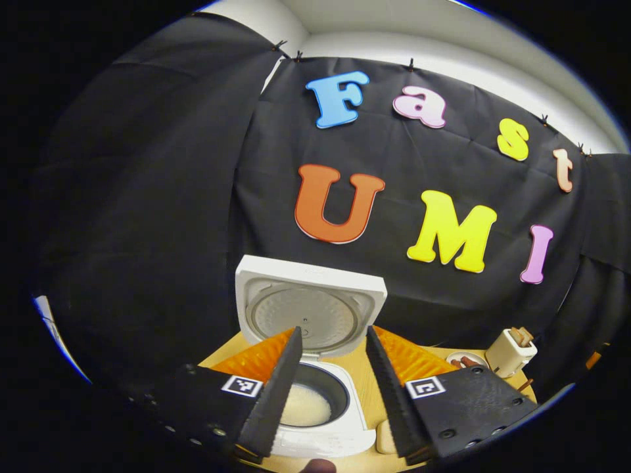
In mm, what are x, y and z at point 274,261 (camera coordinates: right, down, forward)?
(-61, 41, 305)

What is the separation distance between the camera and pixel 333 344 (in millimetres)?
352

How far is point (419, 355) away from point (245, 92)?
3.160 ft

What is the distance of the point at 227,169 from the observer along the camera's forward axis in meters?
0.703

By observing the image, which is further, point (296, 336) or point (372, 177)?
point (372, 177)

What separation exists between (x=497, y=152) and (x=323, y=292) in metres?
0.888

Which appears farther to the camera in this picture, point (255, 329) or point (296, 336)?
point (255, 329)

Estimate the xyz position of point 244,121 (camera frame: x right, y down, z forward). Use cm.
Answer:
(-29.8, -51.2, 67.9)

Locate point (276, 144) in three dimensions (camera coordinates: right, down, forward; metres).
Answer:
(-0.164, -0.407, 0.746)

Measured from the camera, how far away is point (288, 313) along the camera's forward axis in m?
0.316

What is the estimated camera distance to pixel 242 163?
0.752m

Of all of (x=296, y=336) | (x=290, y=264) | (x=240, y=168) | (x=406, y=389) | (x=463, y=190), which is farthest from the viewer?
(x=240, y=168)

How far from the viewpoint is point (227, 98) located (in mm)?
566

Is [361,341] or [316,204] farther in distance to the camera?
[316,204]

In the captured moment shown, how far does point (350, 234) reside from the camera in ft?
2.434

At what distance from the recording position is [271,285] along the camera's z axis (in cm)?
28.4

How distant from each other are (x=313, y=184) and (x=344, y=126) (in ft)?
0.961

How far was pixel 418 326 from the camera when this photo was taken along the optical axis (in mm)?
695

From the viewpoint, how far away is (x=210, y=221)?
0.706 metres

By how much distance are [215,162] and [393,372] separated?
2.612ft

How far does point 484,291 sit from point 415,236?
41.5 cm

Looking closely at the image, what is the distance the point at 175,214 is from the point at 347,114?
0.746m

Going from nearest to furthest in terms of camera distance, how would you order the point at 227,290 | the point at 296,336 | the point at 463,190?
the point at 296,336 < the point at 463,190 < the point at 227,290
